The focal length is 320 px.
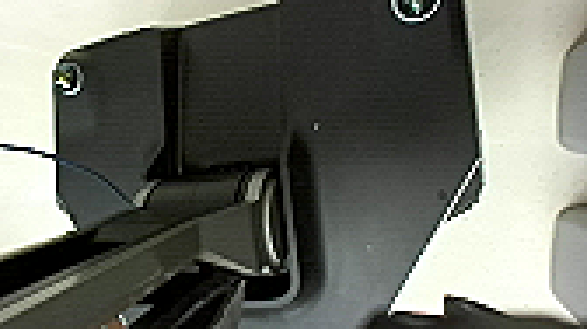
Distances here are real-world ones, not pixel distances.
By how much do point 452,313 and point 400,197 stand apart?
27.3cm

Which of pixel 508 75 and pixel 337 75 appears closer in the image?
pixel 337 75

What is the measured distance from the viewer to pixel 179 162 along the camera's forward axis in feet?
1.63

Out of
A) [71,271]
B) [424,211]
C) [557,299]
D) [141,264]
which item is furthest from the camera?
[557,299]

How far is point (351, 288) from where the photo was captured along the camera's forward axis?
0.39 meters

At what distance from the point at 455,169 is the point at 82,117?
574mm

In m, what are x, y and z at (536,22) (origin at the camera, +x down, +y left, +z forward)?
(-0.256, -0.438, 0.566)

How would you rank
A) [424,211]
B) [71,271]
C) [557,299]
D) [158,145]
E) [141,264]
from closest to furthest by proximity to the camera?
[71,271], [141,264], [424,211], [158,145], [557,299]

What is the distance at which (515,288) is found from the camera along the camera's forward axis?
2.017 feet

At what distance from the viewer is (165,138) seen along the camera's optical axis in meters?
0.48

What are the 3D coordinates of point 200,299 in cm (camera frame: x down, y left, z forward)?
(6.3, 4.3, 14.8)

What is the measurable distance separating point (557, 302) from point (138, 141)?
2.595 ft

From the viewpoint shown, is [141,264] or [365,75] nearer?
[141,264]

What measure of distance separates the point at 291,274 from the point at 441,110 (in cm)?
26.5

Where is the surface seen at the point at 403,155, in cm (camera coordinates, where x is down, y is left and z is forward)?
(-1.1, -13.4, 38.3)

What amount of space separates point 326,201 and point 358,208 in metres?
0.04

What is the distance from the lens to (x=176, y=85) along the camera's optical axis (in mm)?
507

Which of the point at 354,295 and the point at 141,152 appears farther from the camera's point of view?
the point at 141,152

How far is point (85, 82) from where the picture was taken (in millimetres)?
525

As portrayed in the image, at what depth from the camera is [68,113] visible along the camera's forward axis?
538mm

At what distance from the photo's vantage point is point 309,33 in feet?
1.35

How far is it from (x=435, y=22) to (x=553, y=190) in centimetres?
43.8

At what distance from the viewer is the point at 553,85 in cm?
57.0
